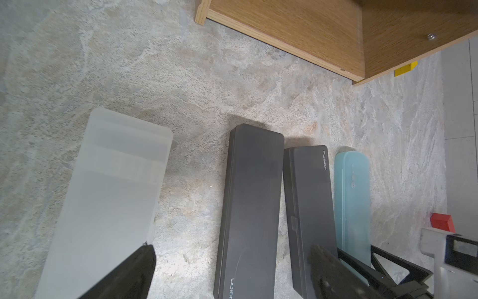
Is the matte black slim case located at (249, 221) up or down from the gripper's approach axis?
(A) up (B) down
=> B
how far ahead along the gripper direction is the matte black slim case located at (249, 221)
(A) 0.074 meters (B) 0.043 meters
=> A
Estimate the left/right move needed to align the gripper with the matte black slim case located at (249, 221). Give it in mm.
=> 18 millimeters right
